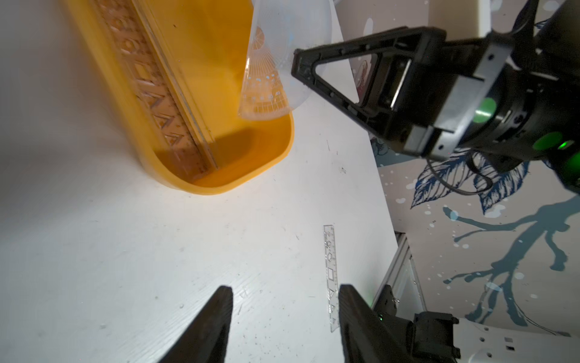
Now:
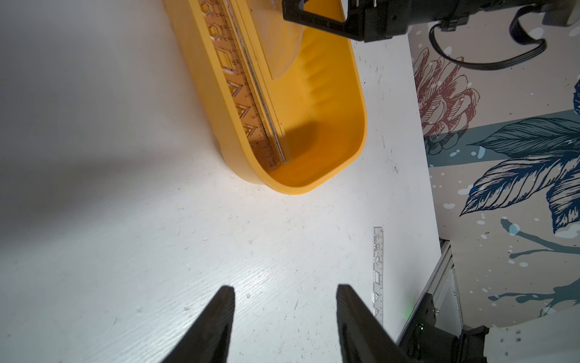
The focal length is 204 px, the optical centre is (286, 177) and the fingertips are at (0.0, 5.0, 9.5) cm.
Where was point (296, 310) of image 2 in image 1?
[240, 316]
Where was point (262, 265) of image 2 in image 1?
[196, 272]
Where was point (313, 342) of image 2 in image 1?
[262, 346]
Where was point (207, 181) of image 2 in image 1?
[127, 192]
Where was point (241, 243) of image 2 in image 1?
[171, 252]
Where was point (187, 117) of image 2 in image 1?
[97, 128]
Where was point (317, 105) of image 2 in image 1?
[251, 112]
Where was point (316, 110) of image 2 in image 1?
[250, 118]
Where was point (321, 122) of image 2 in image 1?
[256, 128]
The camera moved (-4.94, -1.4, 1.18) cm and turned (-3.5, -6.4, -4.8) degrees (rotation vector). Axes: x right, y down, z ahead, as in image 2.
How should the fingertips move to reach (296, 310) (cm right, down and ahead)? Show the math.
In image 1: (240, 316)
Lens distortion: small
With the camera's turn undone = (240, 316) rotated by (3.5, 6.4, 4.8) degrees = (254, 293)
Parallax in x = 254 - 296 = -42 px
Pixels from centre = 254 - 286 = -32 px
Depth = (focal length × move right - pixels from centre × move ahead) / parallax = (204 × (-4.94) - (-32) × 1.18) / (-42) = (-1007.76 - (-37.76)) / (-42) = -970 / (-42) = 23.1 cm
Right of the camera ≈ 1.1 cm
Down from the camera ≈ 14.2 cm
From the fingertips = (right, down, depth) - fingertips = (1.1, 14.2, 23.1) - (0.0, 5.0, 9.5) = (1.1, 9.2, 13.6) cm
Between the fingers? no
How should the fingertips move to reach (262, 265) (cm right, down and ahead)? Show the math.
In image 1: (196, 272)
Lens distortion: small
With the camera's turn undone = (196, 272) rotated by (3.5, 6.4, 4.8) degrees = (217, 247)
Parallax in x = 217 - 262 = -45 px
Pixels from centre = 217 - 286 = -69 px
Depth = (focal length × move right - pixels from centre × move ahead) / parallax = (204 × (-4.94) - (-69) × 1.18) / (-45) = (-1007.76 - (-81.42)) / (-45) = -926.34 / (-45) = 20.6 cm
Right of the camera ≈ -2.5 cm
Down from the camera ≈ 8.3 cm
From the fingertips = (right, down, depth) - fingertips = (-2.5, 8.3, 20.6) - (0.0, 5.0, 9.5) = (-2.5, 3.3, 11.1) cm
Between the fingers? no
